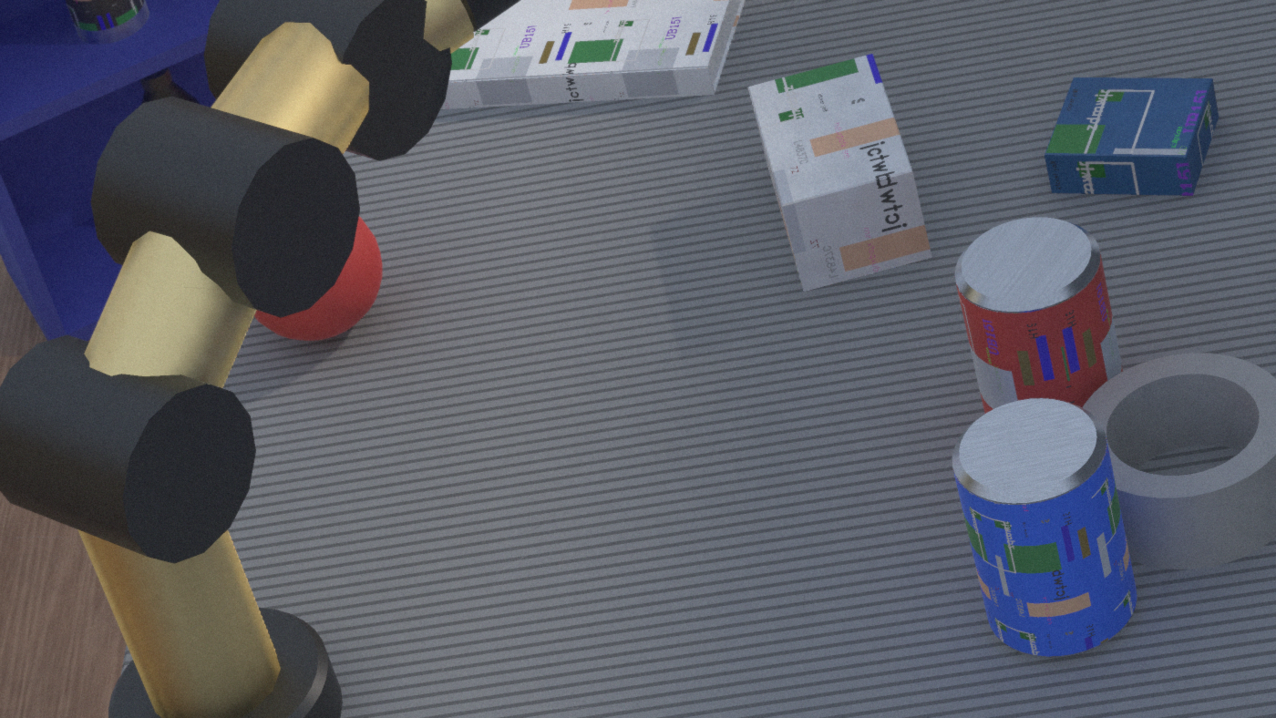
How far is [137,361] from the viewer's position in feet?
5.99

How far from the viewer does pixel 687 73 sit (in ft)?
7.56

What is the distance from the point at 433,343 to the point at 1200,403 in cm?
46.2

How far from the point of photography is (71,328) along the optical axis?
3.58 metres

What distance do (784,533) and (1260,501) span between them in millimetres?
252

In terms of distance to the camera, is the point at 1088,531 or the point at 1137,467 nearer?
the point at 1088,531

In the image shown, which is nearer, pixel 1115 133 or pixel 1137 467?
pixel 1137 467

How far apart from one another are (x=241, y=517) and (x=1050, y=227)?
473 millimetres

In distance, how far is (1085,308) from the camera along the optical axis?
193.1cm

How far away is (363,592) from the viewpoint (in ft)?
6.67

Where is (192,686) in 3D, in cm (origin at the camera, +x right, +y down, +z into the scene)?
(-22.0, 16.2, 190.8)

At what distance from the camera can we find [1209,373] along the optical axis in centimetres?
194.2

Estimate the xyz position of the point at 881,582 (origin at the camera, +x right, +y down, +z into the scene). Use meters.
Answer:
(0.123, 0.113, 1.949)

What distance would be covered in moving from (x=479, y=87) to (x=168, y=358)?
0.56 meters

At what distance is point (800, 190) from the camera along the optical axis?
6.930ft

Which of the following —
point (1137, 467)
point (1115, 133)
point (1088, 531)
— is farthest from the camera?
point (1115, 133)

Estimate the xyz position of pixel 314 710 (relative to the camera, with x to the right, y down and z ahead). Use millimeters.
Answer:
(-161, 175, 1929)

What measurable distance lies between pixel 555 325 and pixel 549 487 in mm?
138

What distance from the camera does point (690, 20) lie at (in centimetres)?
233.9

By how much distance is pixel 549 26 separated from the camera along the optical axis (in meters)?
2.37

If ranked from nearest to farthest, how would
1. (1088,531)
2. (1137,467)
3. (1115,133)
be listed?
1. (1088,531)
2. (1137,467)
3. (1115,133)

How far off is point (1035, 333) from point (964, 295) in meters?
0.04
